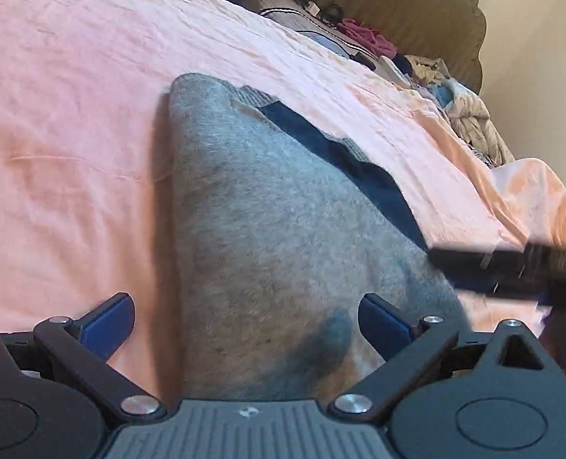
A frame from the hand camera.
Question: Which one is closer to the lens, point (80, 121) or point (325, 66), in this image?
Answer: Point (80, 121).

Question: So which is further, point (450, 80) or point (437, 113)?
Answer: Point (450, 80).

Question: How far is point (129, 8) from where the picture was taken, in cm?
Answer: 32.7 cm.

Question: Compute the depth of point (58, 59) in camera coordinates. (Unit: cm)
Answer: 21.1 cm.

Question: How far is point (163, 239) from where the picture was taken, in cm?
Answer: 17.6 cm.

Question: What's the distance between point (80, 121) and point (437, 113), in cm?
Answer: 82.4 cm.

